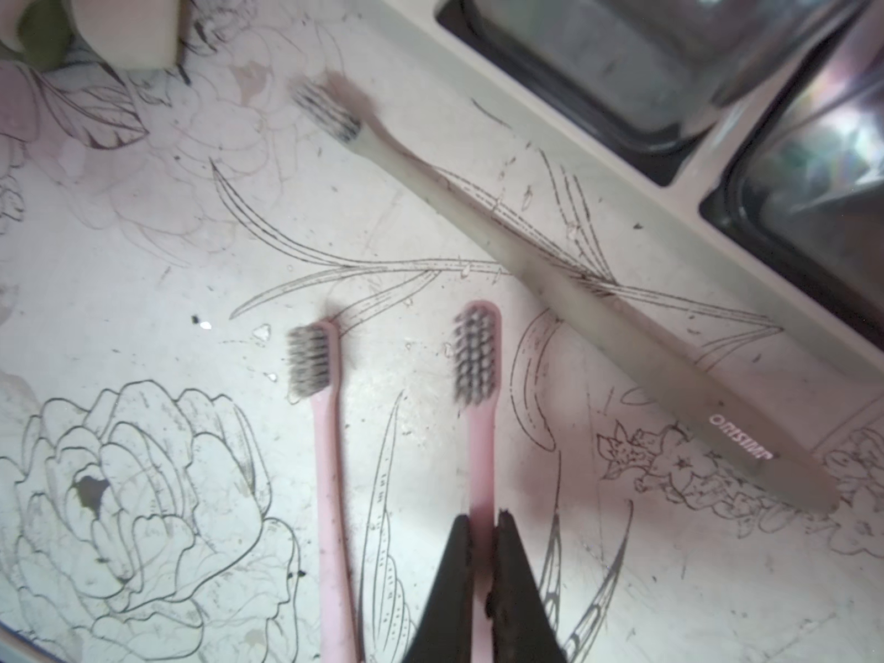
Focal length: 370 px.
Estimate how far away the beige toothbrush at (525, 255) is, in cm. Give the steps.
Real size ~ 18.6 cm
Edge pixels: (315, 82), (833, 509)
Size in the image = sqrt((833 - 315)**2 + (509 - 82)**2) = 671 px
Depth = focal length * real size / size in the image = 370 * 18.6 / 671 = 10.3 cm
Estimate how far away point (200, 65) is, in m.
0.119
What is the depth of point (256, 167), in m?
0.120
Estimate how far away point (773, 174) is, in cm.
8.1
